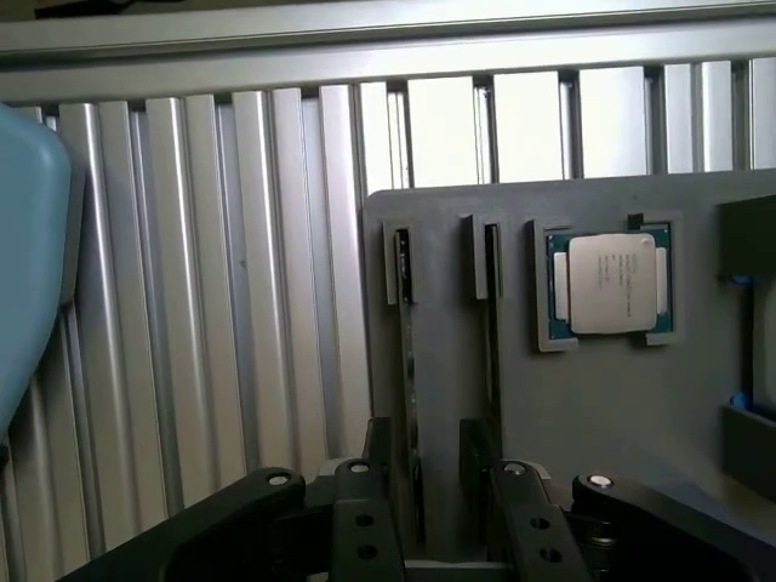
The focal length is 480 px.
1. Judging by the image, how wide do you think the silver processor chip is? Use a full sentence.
From the image, the width of the silver processor chip is estimated at 1.5 inches.
